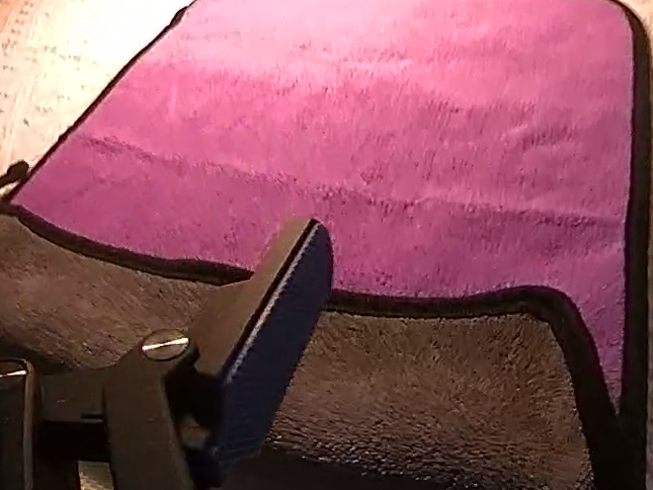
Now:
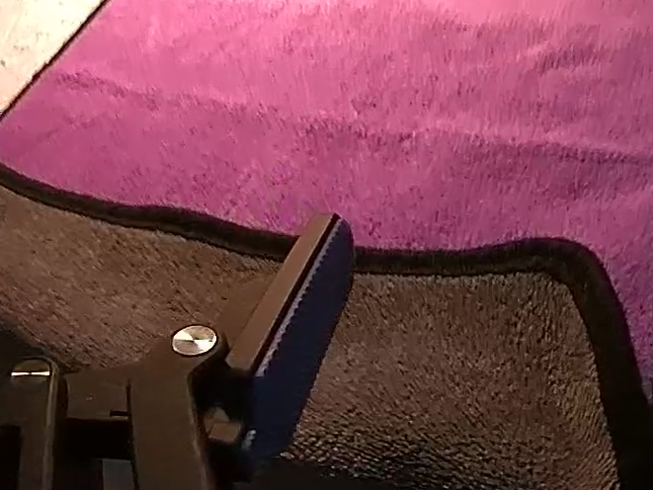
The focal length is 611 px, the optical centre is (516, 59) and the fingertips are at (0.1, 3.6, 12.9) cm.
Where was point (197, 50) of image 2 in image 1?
[217, 122]
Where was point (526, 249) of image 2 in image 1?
[513, 295]
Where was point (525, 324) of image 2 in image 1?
[514, 354]
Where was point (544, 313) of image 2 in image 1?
[530, 345]
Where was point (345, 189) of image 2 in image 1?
[359, 247]
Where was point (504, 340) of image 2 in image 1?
[497, 367]
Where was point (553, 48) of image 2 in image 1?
[533, 128]
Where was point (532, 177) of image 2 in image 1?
[518, 238]
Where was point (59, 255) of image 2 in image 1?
[106, 300]
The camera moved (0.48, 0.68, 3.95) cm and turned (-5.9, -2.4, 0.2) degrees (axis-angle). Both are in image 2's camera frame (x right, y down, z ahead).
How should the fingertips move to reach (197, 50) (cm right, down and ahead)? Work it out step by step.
Match in image 1: (217, 122)
Lens distortion: noticeable, but triangulation still works here
Corrected for the turn = (217, 122) rotated by (5.9, 2.4, -0.2) degrees = (250, 59)
Shift in x = 250 - 197 = 53 px
Pixels from centre = 250 - 516 = -266 px
Depth = (focal length * move right - pixels from centre * move ahead) / shift = (611 * 0.48 - (-266) * 3.95) / 53 = (293.28 - (-1050.7)) / 53 = 1343.98 / 53 = 25.4 cm
Right of the camera ~ -14.8 cm
Down from the camera ~ -0.4 cm
Offset = (right, down, depth) - fingertips = (-14.8, -0.4, 25.4) - (0.1, 3.6, 12.9) = (-14.9, -4.0, 12.5) cm
If I closed now, would that point be between the fingertips? no
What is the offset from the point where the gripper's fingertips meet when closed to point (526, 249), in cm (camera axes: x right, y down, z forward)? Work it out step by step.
Match in image 1: (513, 295)
Lens distortion: too large to triangulate
Estimated depth ~ 15.7 cm
Right of the camera = (x - centre x) * depth / focal length = (526 - 516) * 15.7 / 611 = 0.3 cm
Down from the camera = (y - centre y) * depth / focal length = (249 - 59) * 15.7 / 611 = 4.9 cm
Offset = (right, down, depth) - fingertips = (0.3, 4.9, 15.7) - (0.1, 3.6, 12.9) = (0.2, 1.3, 2.8) cm
If I closed now, would that point be between the fingertips? no
